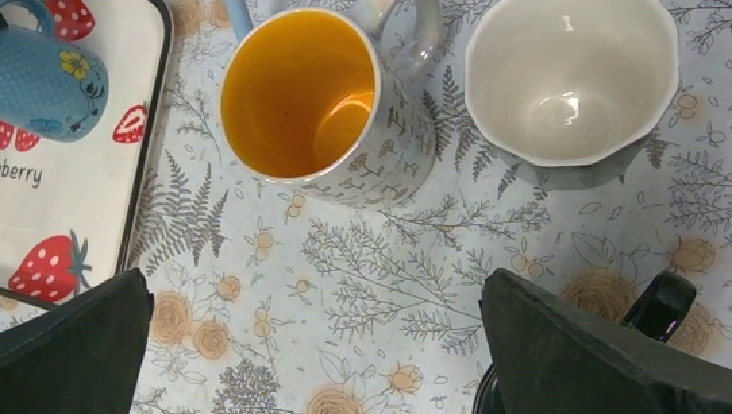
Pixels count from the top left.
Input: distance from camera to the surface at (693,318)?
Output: About 12 in
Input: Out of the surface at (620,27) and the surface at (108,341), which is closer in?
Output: The surface at (108,341)
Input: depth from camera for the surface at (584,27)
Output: About 11 in
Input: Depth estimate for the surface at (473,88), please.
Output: About 10 in
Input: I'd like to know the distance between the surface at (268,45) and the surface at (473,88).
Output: About 4 in
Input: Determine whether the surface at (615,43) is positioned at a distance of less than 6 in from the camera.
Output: No
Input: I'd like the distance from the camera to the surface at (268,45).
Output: About 12 in
